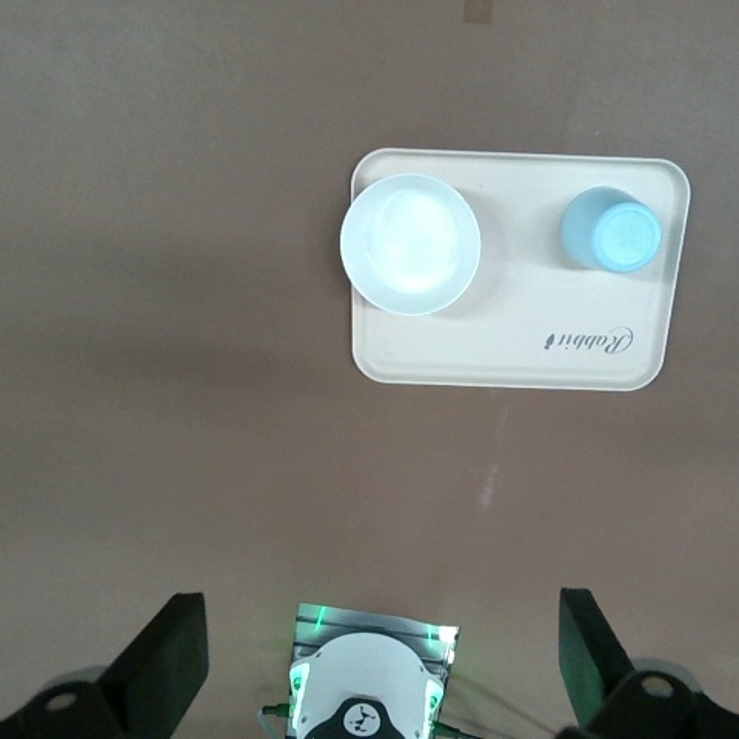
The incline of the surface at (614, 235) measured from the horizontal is 4°.
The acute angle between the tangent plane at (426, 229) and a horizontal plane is 5°.
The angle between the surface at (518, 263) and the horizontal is 0°.
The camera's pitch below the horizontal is 71°.
